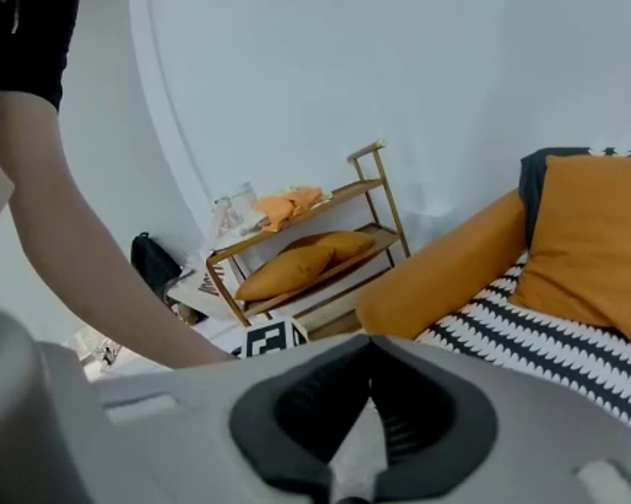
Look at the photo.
The segment joining point [464, 284] and the sofa at [447, 268] has a length of 82 millimetres.
Depth comparison of point [417, 184] and the sofa at [447, 268]: the farther is point [417, 184].
Looking through the camera, point [324, 316] is about 1207 millimetres away.
The camera depth at point [386, 207] is 1039 millimetres.
Point [456, 202] appears at a camera distance of 838 millimetres.
Between point [464, 284] and point [334, 32], the object deeper in the scene is point [334, 32].
